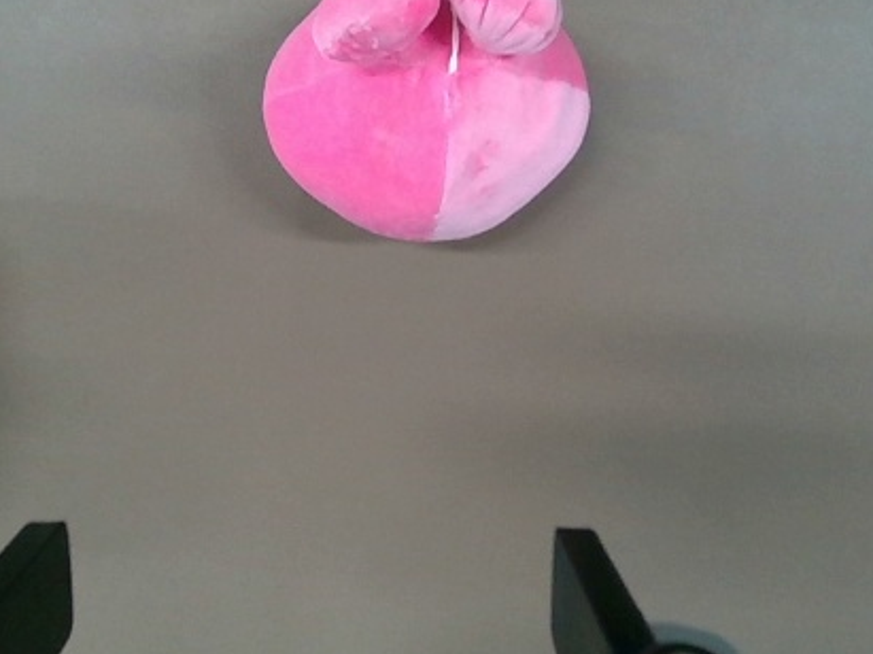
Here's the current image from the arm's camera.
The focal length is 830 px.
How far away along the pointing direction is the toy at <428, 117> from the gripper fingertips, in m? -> 0.249 metres ahead.
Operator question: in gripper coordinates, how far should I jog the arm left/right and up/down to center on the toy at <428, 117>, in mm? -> Shift 39 millimetres right and 96 millimetres up.
